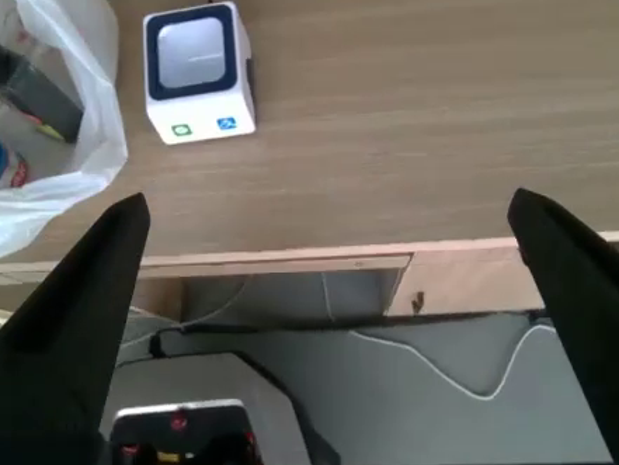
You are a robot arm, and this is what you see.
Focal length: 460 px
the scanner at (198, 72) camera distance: 420 mm
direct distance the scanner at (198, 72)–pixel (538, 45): 338 mm
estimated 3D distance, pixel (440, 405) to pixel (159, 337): 684 mm
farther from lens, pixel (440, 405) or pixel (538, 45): pixel (440, 405)
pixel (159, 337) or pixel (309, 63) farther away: pixel (159, 337)
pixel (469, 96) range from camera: 456 mm
